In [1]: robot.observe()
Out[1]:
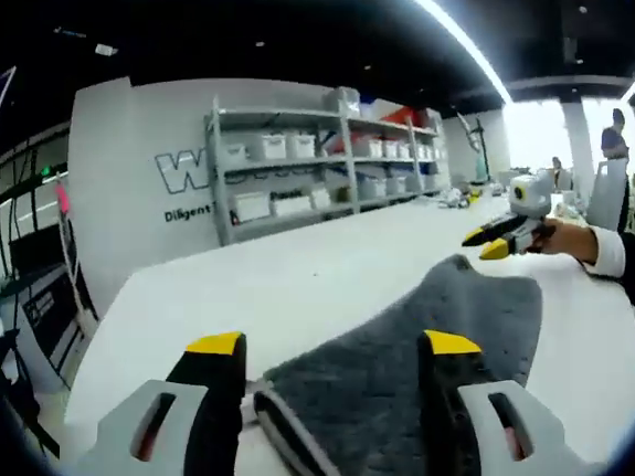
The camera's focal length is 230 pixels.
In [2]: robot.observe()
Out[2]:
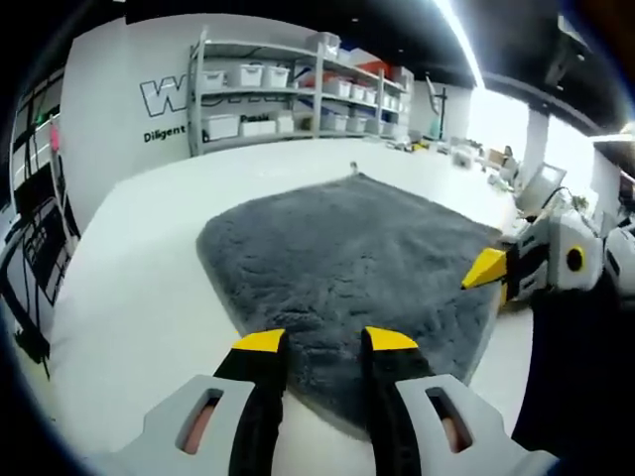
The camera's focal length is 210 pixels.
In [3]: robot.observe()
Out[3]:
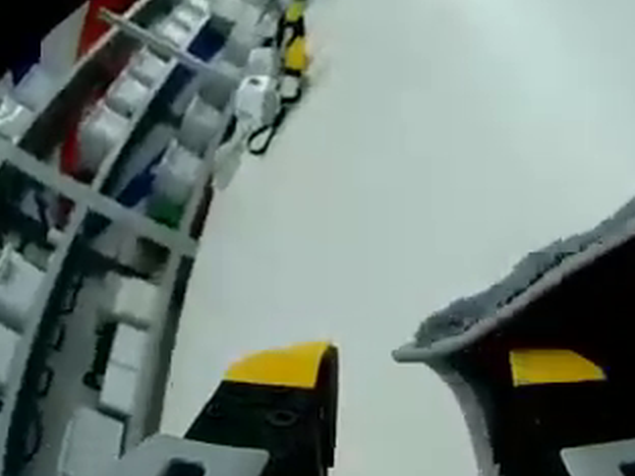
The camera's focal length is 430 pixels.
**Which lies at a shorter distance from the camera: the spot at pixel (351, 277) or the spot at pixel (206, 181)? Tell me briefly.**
The spot at pixel (351, 277) sits closer.

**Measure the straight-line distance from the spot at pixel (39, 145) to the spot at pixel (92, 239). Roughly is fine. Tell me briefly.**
~0.7 metres

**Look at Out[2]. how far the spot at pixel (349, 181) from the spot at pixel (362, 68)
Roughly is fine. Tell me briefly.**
The distance is about 4.5 metres.

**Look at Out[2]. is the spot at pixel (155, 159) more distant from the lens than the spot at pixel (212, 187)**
yep

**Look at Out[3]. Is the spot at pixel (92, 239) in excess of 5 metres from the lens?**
nope

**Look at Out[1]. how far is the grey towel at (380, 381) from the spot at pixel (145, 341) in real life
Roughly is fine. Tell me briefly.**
About 0.3 metres.

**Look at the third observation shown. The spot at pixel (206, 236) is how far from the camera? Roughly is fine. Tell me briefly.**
The spot at pixel (206, 236) sits about 1.0 metres away.

